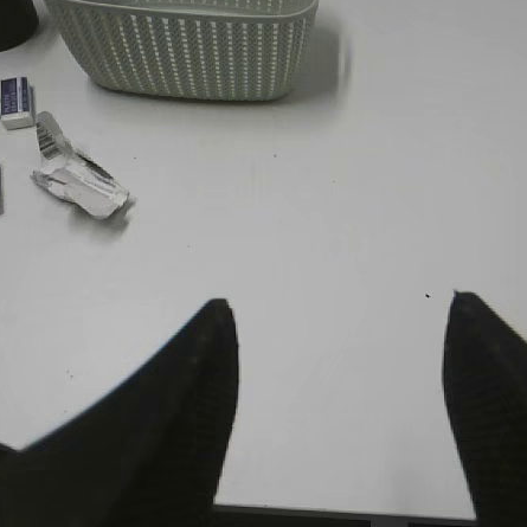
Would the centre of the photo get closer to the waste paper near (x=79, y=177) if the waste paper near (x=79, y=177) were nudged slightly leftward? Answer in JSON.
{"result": "no"}
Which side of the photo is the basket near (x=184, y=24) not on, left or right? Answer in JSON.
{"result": "right"}
